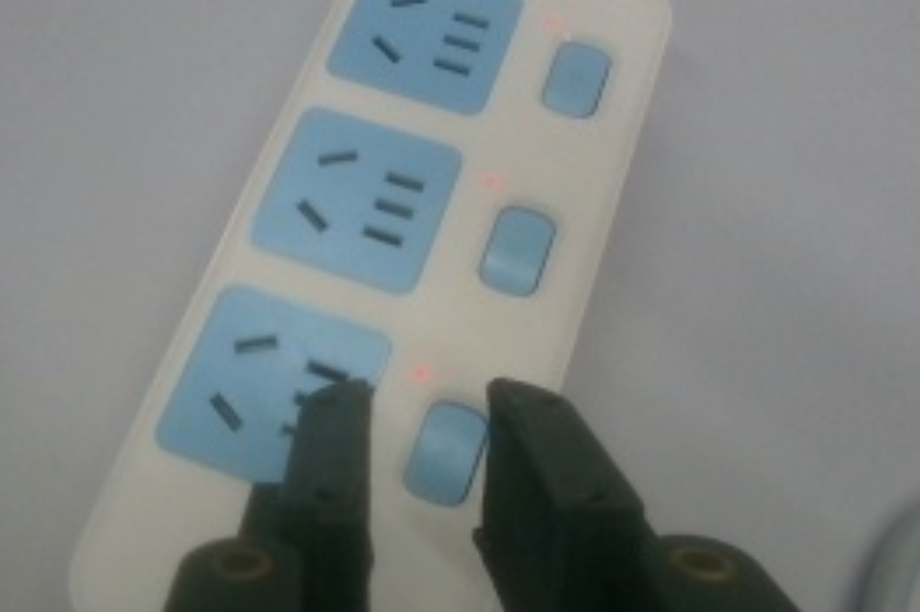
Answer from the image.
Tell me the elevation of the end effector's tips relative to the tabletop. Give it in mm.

52 mm

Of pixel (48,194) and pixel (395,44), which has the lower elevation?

pixel (48,194)

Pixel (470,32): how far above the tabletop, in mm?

29 mm

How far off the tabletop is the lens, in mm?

161 mm

